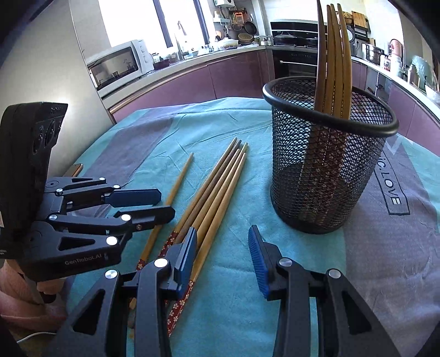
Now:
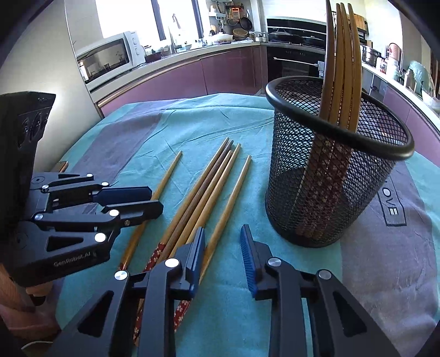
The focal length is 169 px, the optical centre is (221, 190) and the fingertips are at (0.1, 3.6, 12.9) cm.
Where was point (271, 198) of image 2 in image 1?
[275, 188]
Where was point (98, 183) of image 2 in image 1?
[110, 186]
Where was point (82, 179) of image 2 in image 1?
[95, 183]
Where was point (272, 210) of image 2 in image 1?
[276, 199]
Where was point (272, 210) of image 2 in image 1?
[277, 199]
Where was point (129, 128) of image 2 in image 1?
[141, 132]
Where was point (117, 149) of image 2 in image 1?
[130, 151]
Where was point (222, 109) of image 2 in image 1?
[230, 112]
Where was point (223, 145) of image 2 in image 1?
[232, 144]
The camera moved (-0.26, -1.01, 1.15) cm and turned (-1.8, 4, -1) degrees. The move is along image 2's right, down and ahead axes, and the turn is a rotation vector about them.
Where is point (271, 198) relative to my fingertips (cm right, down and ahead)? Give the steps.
Same point in image 1: (275, 188)
Lens distortion: small
Corrected for the turn = (275, 188) rotated by (1.8, -4, 1) degrees = (262, 184)
Parallax in y = 184 - 198 = -14 px
Pixels from centre = 184 - 190 = -6 px
Depth = (focal length * move down - pixels from centre * move ahead) / parallax = (169 * (-1.01) - (-6) * 1.15) / (-14) = (-170.69 - (-6.9)) / (-14) = -163.79 / (-14) = 11.7 cm
Right of the camera = (x - centre x) * depth / focal length = (271 - 221) * 11.7 / 169 = 3.5 cm
Down from the camera = (y - centre y) * depth / focal length = (198 - 190) * 11.7 / 169 = 0.6 cm
From the fingertips = (right, down, depth) - fingertips = (3.5, 0.6, 11.7) - (0.1, 3.6, 12.9) = (3.4, -3.0, -1.2) cm
Between the fingers? no
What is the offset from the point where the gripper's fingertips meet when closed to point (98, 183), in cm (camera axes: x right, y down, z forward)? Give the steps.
Same point in image 1: (110, 186)
Lens distortion: too large to triangulate
Estimated depth: about 11.9 cm
Right of the camera: about -10.7 cm
Down from the camera: about -0.6 cm
From the fingertips = (right, down, depth) - fingertips = (-10.7, -0.6, 11.9) - (0.1, 3.6, 12.9) = (-10.8, -4.2, -1.0) cm
Between the fingers? no
